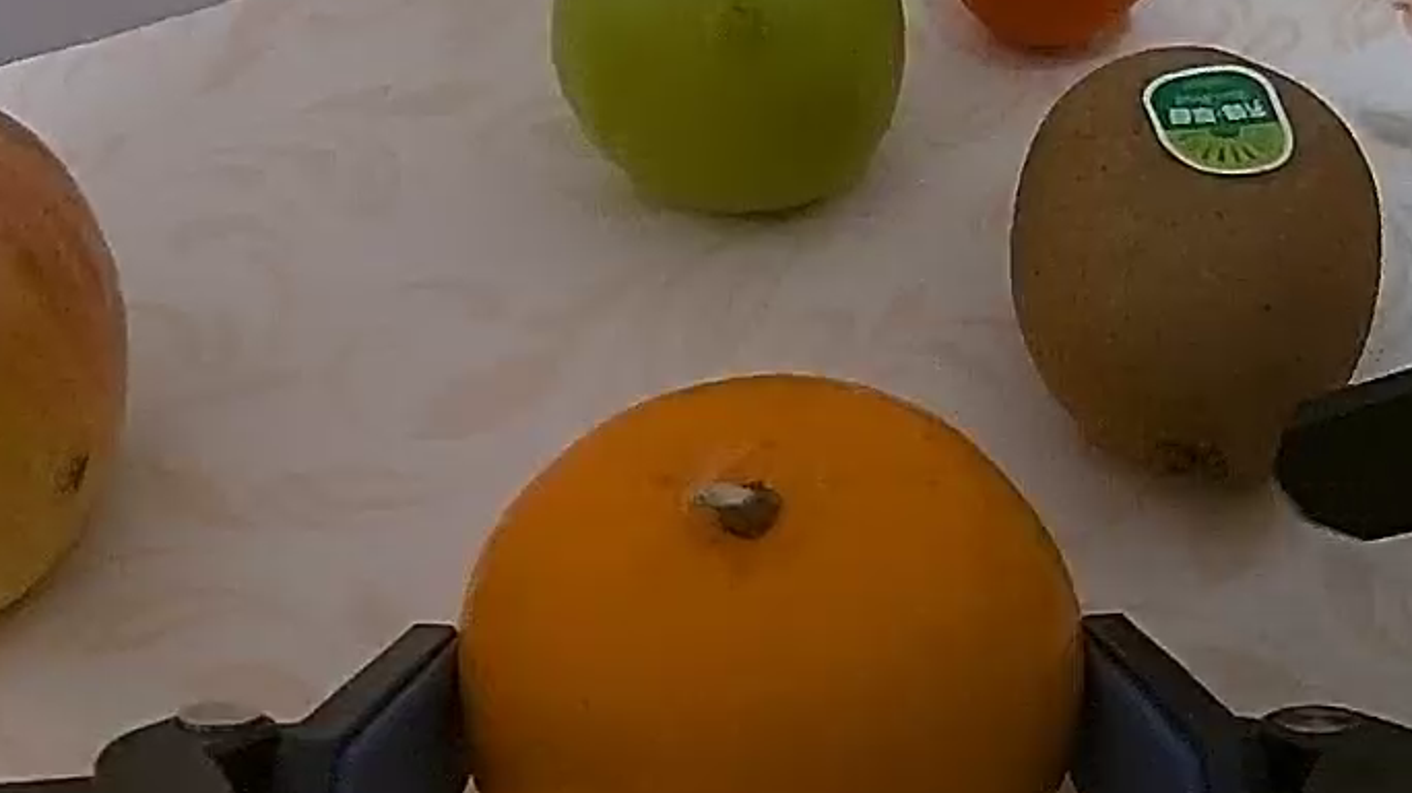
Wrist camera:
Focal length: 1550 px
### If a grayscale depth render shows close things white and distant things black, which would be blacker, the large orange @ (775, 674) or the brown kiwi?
the brown kiwi

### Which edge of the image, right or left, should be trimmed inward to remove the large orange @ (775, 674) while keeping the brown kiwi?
left

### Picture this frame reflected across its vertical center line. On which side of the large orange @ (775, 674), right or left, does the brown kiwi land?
left

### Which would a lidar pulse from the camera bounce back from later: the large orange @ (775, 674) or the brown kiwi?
the brown kiwi

